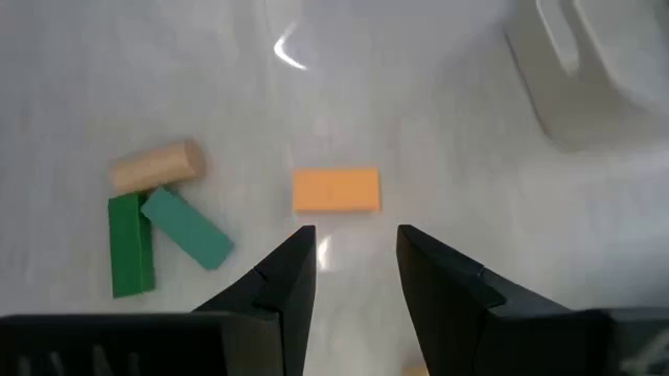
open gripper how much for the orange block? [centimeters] 3.0 centimeters
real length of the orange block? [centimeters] 6.1 centimeters
